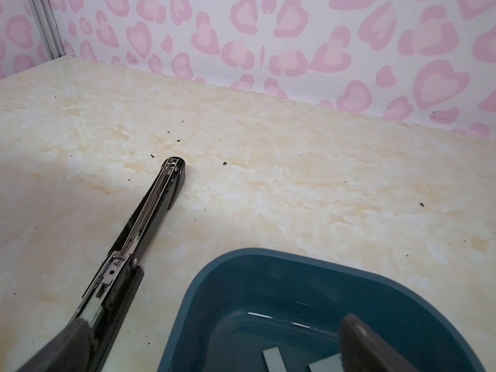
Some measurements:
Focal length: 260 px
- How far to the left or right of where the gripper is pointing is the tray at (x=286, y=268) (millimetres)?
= right by 54
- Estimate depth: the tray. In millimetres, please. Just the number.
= 184
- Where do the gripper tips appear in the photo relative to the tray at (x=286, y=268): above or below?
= below
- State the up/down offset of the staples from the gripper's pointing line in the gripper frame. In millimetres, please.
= down by 106
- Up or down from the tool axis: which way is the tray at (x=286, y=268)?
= down
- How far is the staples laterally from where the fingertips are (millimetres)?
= right by 48
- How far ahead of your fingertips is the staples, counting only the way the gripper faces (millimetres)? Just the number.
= 46
